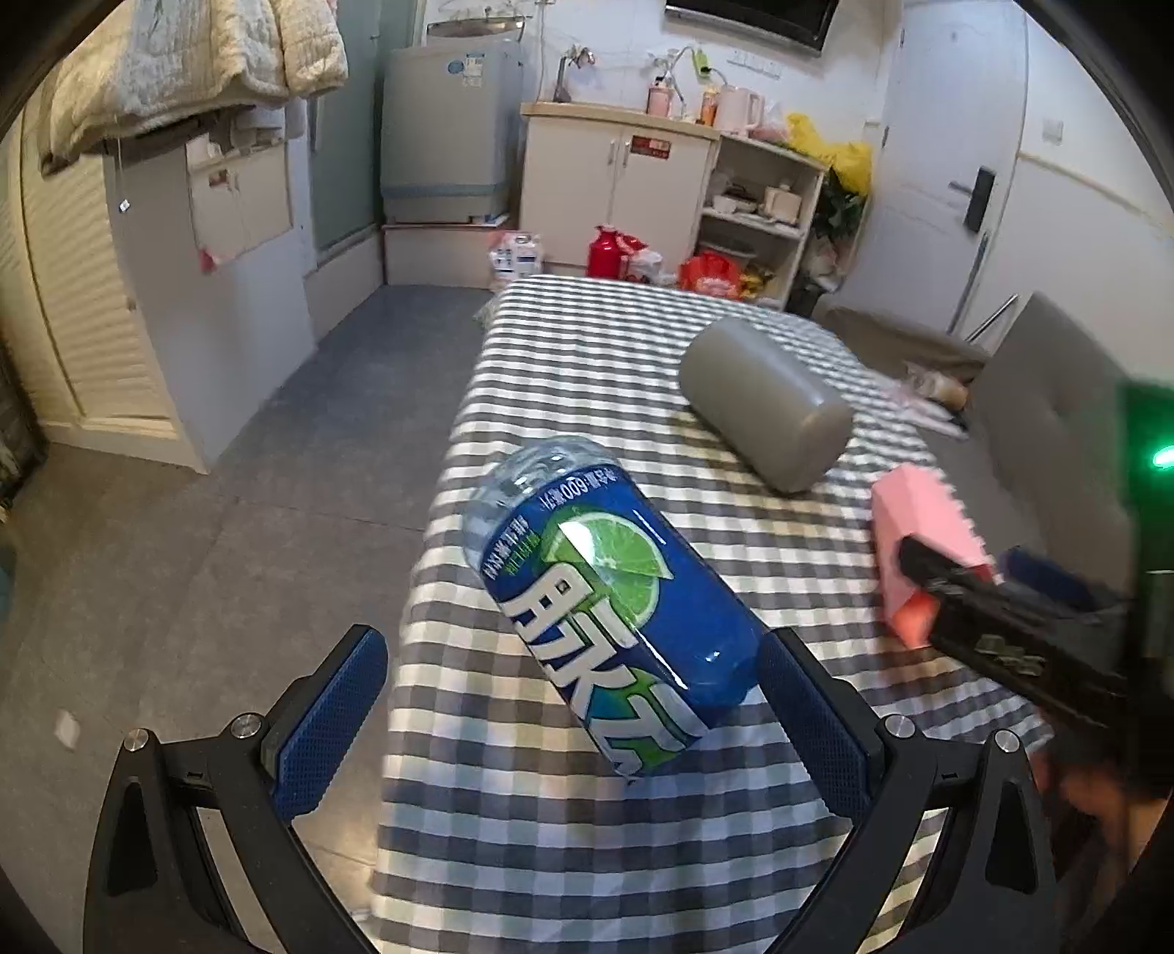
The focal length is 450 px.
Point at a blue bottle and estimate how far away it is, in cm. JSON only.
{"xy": [642, 637], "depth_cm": 11.6}
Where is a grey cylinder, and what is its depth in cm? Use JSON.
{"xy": [784, 419], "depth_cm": 22.2}
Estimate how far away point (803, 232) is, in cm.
150.3
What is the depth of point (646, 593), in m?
0.124
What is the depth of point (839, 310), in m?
0.826
